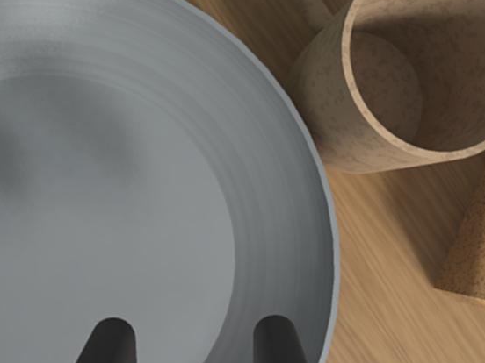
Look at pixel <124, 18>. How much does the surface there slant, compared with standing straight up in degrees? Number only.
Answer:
51
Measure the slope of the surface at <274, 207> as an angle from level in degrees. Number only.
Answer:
34
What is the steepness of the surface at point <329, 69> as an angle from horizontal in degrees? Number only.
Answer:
89
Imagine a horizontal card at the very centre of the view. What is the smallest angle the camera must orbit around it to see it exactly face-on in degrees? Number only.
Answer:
14
